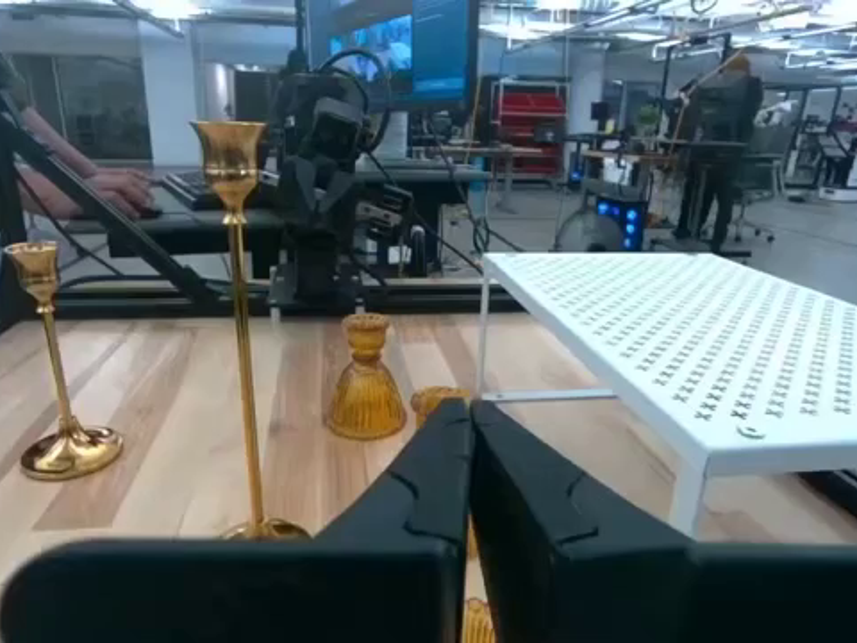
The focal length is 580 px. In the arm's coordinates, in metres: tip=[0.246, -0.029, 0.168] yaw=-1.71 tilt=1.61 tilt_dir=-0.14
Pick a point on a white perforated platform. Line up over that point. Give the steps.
White perforated platform: at (779, 381)
Spot straight below the gripper: below the image
Gap right in the image ≈ 0.160 m
Gap up in the image ≈ 0.145 m
Image right, in the arm's axes = (cos(yaw), sin(yaw)) = (cos(-1.71), sin(-1.71)) = (-0.139, -0.990)
Image up, in the arm's axes = (-sin(yaw), cos(yaw)) = (0.990, -0.139)
Move = gap right × image right + gap up × image up = 0.160 × (-0.139, -0.990) + 0.145 × (0.990, -0.139) = (0.121, -0.179) m
Target = tip + move = (0.246, -0.029) + (0.121, -0.179) = (0.367, -0.208) m
Length of the move = √(0.121² + (-0.179)²) = 0.216 m
Lined up before the move (within 0.02 m)? 0.216 ≥ 0.02, so no
